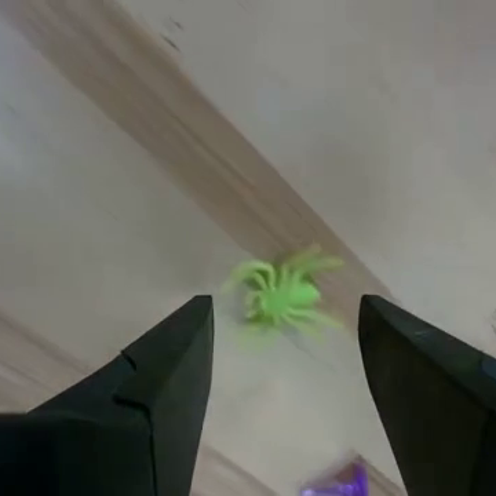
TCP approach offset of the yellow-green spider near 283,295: 1.4 centimetres
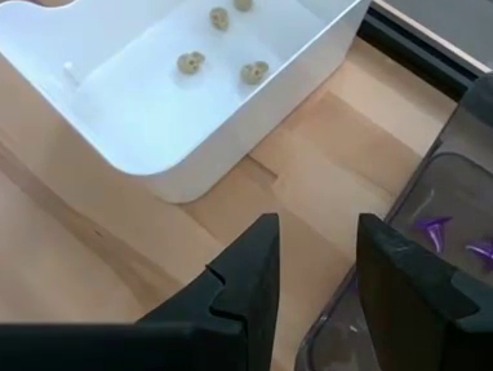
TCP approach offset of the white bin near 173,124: 18.0 centimetres
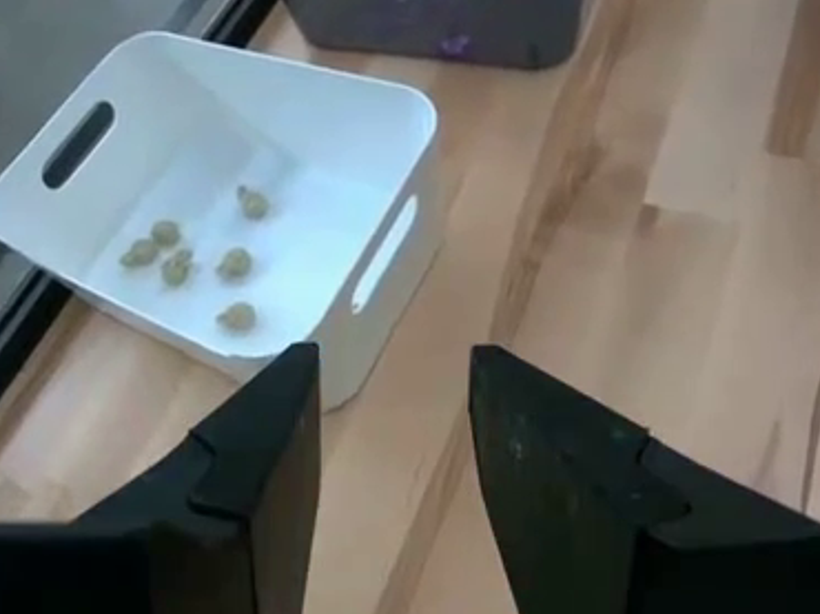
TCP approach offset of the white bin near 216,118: 31.5 centimetres
